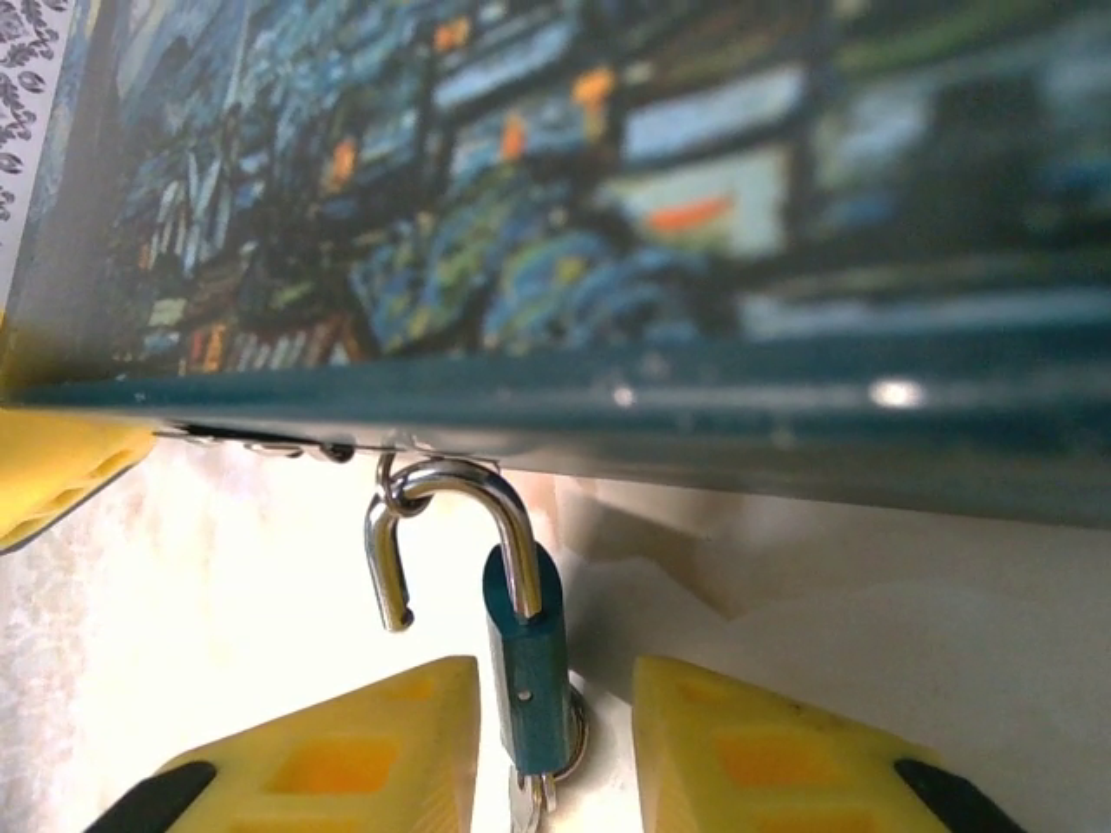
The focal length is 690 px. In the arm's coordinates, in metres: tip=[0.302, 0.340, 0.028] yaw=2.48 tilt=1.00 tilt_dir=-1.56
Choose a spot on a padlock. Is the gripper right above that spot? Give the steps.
Padlock: pixel (530, 649)
Going straight down, the gripper lands at: (560, 681)
Gap right in the image ≈ -0.001 m
Gap up in the image ≈ 0.004 m
Image right, in the arm's axes = (cos(yaw), sin(yaw)) = (cos(2.48), sin(2.48)) = (-0.789, 0.614)
Image up, in the arm's axes = (-sin(yaw), cos(yaw)) = (-0.614, -0.789)
Move = gap right * image right + gap up * image up = -0.001 * (-0.789, 0.614) + 0.004 * (-0.614, -0.789) = (-0.002, -0.004) m
Goal = tip + move = (0.302, 0.340) + (-0.002, -0.004) = (0.300, 0.336) m
Length of the move = sqrt((-0.002)^2 + (-0.004)^2) = 0.004 m
Lined up (within 0.02 m)? 0.004 < 0.02, so yes
